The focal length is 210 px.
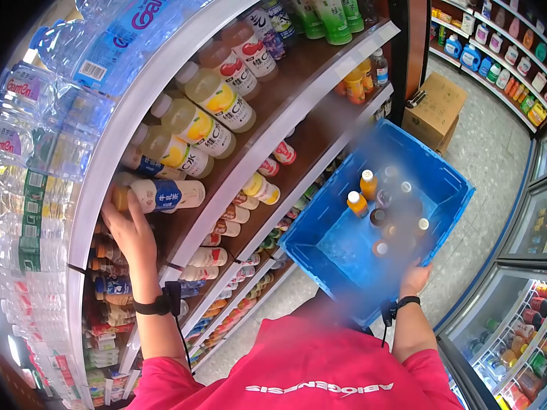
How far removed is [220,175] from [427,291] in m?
1.357

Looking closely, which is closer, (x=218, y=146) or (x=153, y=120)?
(x=153, y=120)

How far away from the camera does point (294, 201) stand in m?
0.726

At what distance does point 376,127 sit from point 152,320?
0.846 metres

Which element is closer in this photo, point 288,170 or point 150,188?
point 150,188

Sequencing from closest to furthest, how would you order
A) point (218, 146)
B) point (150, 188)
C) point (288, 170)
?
point (150, 188) < point (218, 146) < point (288, 170)

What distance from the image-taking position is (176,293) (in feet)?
1.207

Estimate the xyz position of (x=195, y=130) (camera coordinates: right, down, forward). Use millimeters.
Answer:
(-139, -134, 338)

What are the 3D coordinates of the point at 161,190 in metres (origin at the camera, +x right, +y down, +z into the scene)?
(-0.194, -0.028, 0.327)

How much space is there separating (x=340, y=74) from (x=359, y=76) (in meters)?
0.222

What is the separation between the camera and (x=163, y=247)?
505mm

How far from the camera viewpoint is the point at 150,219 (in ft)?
1.661

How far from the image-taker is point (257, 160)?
43.2 centimetres

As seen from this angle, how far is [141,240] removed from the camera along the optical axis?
0.274 m

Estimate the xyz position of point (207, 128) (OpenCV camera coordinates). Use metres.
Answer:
(-0.120, -0.140, 0.350)

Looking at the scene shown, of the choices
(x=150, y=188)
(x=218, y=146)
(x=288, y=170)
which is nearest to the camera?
(x=150, y=188)

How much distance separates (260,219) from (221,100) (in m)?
0.472

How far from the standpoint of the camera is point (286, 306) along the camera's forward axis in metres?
1.462

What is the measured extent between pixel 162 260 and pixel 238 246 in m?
0.323

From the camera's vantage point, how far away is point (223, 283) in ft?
2.510

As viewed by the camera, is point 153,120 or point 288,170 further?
point 288,170

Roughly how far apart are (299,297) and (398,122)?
4.207ft

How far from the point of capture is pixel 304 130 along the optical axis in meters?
0.734
